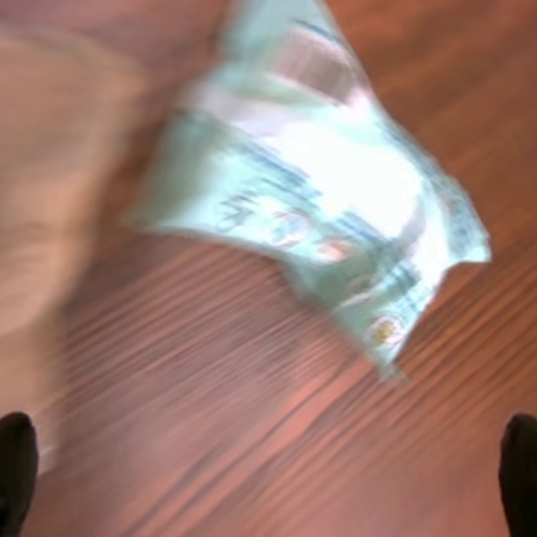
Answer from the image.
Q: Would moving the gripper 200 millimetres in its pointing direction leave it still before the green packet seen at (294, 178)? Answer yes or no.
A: No.
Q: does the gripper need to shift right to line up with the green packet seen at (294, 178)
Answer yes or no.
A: Yes.
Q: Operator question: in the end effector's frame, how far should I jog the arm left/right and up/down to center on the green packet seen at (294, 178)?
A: 13 millimetres right; 24 millimetres up.
